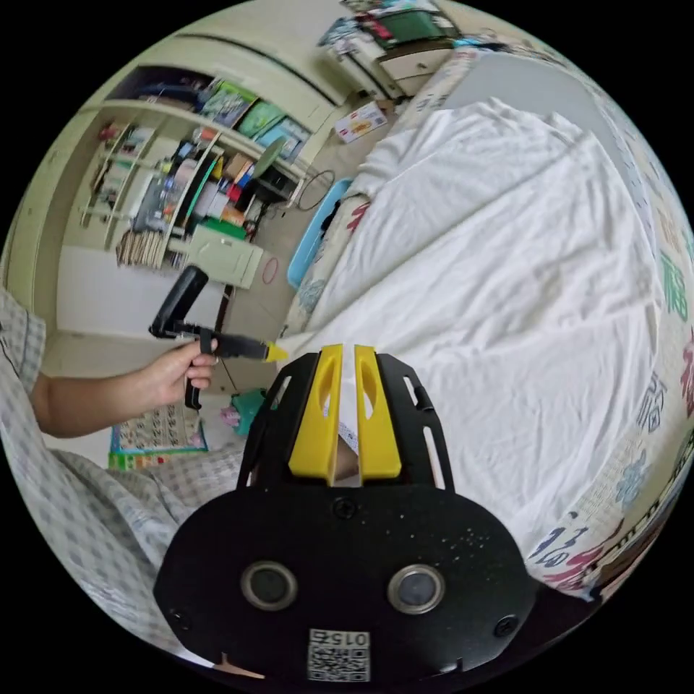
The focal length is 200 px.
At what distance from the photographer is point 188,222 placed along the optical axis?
117.0cm

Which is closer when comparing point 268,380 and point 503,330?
point 503,330

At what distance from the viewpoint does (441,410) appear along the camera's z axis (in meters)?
0.221

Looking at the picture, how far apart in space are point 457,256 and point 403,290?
3.19 inches

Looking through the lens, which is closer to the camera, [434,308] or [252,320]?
[434,308]

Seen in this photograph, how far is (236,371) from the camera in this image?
1.857m

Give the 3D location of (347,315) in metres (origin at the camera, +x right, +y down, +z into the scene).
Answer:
(-0.004, -0.055, 0.303)

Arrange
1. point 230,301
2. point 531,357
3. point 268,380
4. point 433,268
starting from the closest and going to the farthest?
point 531,357, point 433,268, point 268,380, point 230,301

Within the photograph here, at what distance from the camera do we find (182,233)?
1.144m

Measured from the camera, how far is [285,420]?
74mm

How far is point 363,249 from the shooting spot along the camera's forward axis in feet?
0.997

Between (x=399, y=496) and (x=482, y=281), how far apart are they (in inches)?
9.03

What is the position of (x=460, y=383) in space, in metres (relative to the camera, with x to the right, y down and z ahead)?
(0.125, 0.035, 0.209)

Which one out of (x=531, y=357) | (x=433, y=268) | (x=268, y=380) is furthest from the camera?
(x=268, y=380)

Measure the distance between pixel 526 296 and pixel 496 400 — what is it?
11.7 centimetres

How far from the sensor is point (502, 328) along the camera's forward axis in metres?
0.179

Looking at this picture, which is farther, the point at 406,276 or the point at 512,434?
the point at 406,276

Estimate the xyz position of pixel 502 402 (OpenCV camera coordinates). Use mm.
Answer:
(165, 54, 180)

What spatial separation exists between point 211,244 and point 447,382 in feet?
6.254

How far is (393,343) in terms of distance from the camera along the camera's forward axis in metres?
0.260

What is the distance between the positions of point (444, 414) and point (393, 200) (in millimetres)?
318

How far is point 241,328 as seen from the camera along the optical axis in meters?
1.855

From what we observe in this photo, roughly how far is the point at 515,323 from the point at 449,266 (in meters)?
0.100
